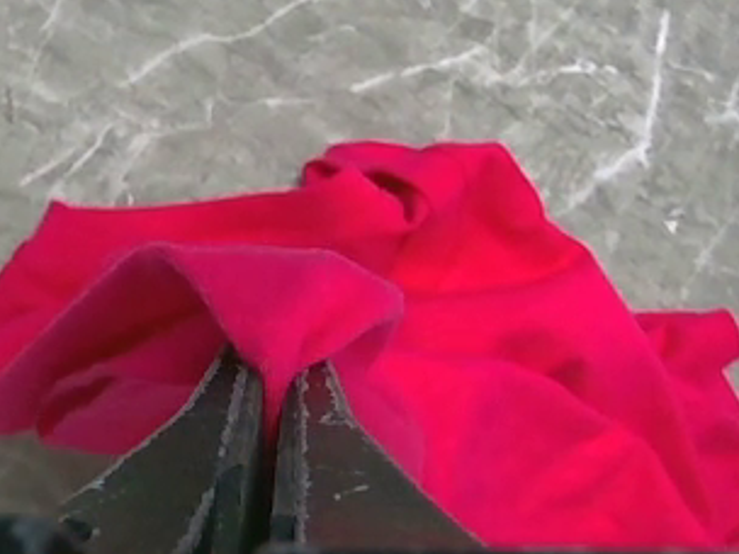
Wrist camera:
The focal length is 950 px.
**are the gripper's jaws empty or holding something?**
they're holding something, pinched between the two tips.

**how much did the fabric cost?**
can't tell from the photo

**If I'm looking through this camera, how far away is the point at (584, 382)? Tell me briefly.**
Looks like 0.40 m.

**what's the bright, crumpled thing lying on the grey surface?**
a piece of fabric

